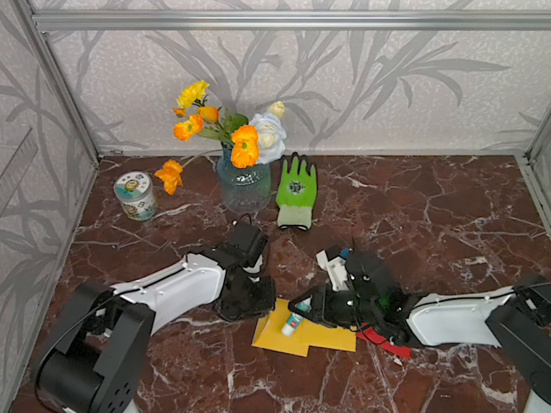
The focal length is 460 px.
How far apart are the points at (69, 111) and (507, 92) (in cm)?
107.0
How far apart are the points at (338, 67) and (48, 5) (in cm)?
63.1
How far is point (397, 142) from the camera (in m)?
1.250
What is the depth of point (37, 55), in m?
0.995
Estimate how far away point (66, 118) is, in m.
1.133
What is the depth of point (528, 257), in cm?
103.1
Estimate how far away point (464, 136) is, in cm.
123.9
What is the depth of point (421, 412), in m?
0.825
